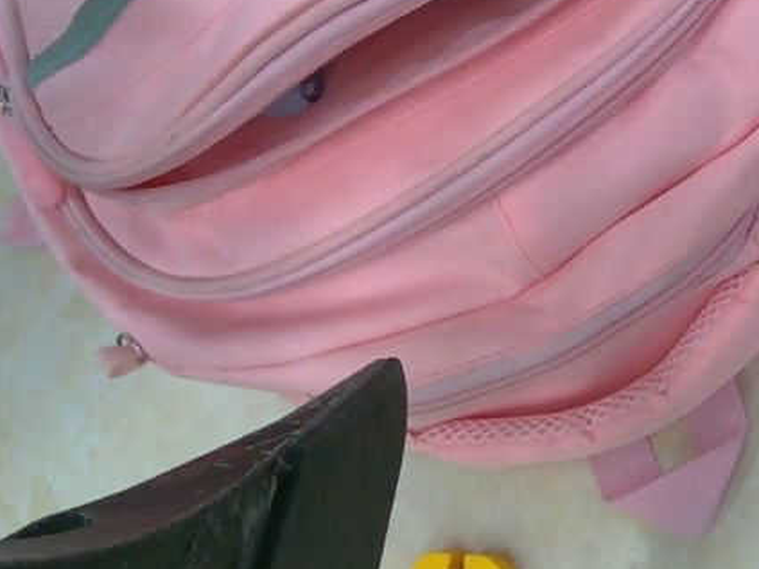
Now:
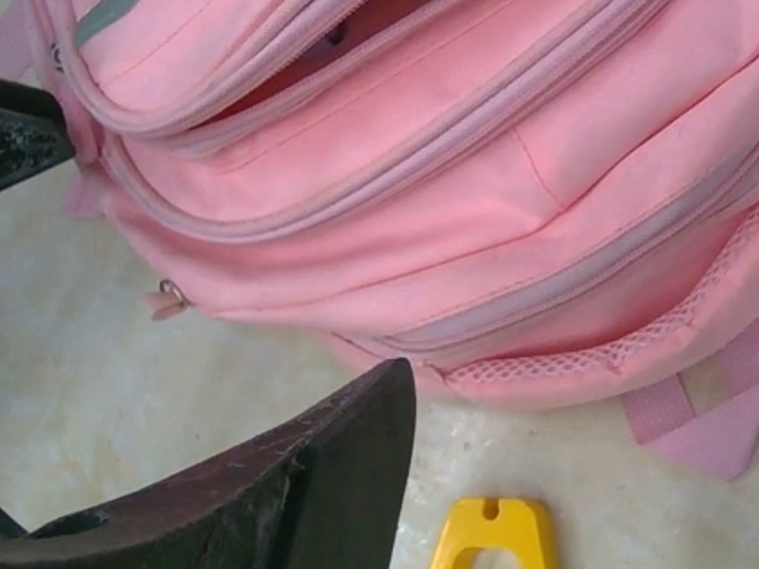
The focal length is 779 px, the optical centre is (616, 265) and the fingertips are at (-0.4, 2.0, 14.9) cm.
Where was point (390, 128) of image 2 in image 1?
[368, 191]
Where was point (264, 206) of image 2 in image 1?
[233, 265]
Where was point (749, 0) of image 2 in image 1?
[734, 85]
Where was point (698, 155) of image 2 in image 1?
[682, 235]
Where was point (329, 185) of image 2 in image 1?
[303, 246]
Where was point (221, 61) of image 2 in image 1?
[185, 112]
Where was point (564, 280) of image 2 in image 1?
[542, 352]
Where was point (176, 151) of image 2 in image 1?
[140, 205]
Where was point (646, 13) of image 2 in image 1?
[632, 89]
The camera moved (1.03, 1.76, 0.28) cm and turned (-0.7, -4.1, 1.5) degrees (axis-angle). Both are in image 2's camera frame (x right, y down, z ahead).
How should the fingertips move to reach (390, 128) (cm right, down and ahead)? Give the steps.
Match in image 1: (368, 191)
Lens distortion: small
Corrected for the turn = (368, 191) rotated by (0.7, 4.1, -1.5) degrees = (426, 189)
Parallax in y = 189 - 128 = 61 px
Pixels from centre = 189 - 265 = -76 px
Depth = (focal length * move down - pixels from centre * move ahead) / parallax = (779 * 1.76 - (-76) * 0.28) / 61 = (1371.04 - (-21.28)) / 61 = 1392.32 / 61 = 22.8 cm
Right of the camera = (x - centre x) * depth / focal length = (390 - 616) * 22.8 / 779 = -6.6 cm
Down from the camera = (y - centre y) * depth / focal length = (128 - 265) * 22.8 / 779 = -4.0 cm
Offset = (right, down, depth) - fingertips = (-6.6, -4.0, 22.8) - (-0.4, 2.0, 14.9) = (-6.2, -6.0, 7.9) cm
Between the fingers? no
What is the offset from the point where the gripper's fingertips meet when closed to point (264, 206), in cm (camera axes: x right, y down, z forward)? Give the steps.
Match in image 1: (233, 265)
Lens distortion: small
Corrected for the turn = (233, 265) rotated by (0.7, 4.1, -1.5) degrees = (300, 265)
Parallax in y = 265 - 206 = 59 px
Pixels from centre = 265 - 265 = 0 px
Depth = (focal length * move down - pixels from centre * move ahead) / parallax = (779 * 1.76 - 0 * 0.28) / 59 = (1371.04 - 0) / 59 = 1371.04 / 59 = 23.2 cm
Right of the camera = (x - centre x) * depth / focal length = (264 - 616) * 23.2 / 779 = -10.5 cm
Down from the camera = (y - centre y) * depth / focal length = (206 - 265) * 23.2 / 779 = -1.8 cm
Offset = (right, down, depth) - fingertips = (-10.5, -1.8, 23.2) - (-0.4, 2.0, 14.9) = (-10.1, -3.8, 8.3) cm
Between the fingers? no
